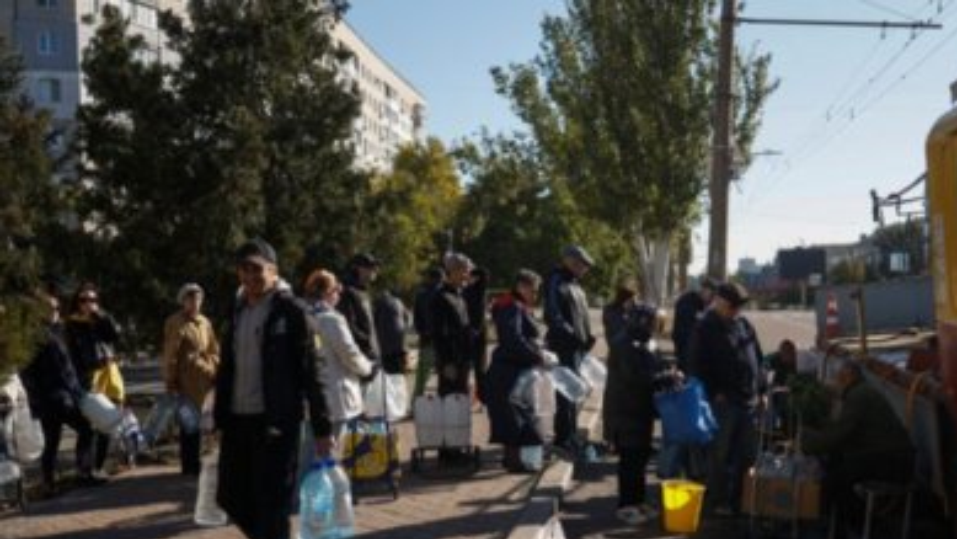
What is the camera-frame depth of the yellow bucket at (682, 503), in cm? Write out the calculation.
Edge pixels: (682, 479), (682, 534)
Physical size across the view ≈ 38.1 cm
Size in the image = 534 - 479 = 55 px
Focal length ≈ 1320 px
Depth = focal length × physical size / size in the image = 1320 × 38.1 / 55 = 914.4 cm
